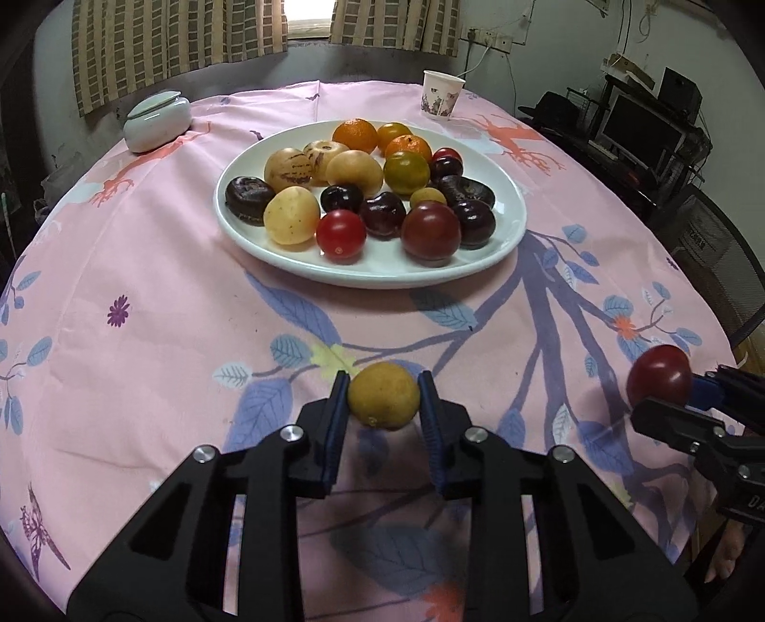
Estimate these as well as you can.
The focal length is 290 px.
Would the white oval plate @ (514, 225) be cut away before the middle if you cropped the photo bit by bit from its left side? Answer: no
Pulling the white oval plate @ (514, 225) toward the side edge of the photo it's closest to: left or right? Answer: right
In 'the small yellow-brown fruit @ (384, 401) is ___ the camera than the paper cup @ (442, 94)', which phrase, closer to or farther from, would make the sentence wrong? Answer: farther from
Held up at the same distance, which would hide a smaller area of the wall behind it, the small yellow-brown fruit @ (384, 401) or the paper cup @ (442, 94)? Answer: the small yellow-brown fruit
